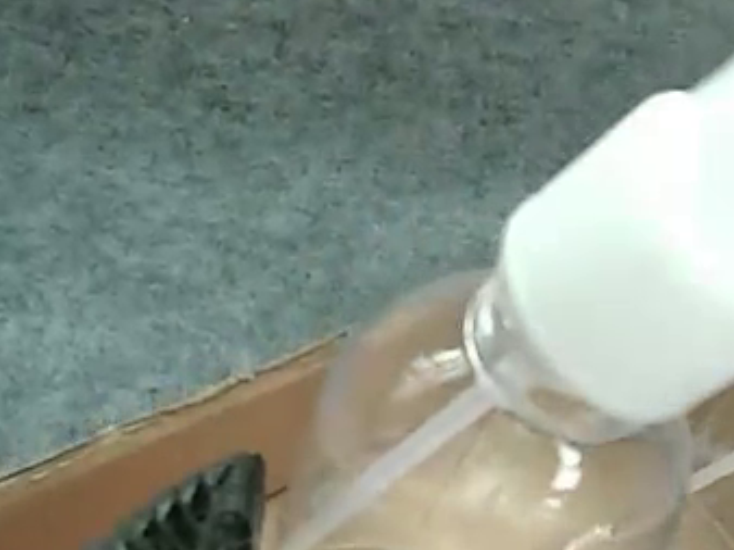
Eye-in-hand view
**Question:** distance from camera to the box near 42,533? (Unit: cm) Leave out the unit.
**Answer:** 15.1

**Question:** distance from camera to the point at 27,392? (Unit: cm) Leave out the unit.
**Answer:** 19.9

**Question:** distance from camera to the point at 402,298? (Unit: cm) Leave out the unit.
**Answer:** 23.3

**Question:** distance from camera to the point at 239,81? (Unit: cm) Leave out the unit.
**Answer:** 26.7

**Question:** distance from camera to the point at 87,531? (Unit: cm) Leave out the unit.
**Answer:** 15.9

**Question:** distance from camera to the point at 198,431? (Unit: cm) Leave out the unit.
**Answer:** 15.7

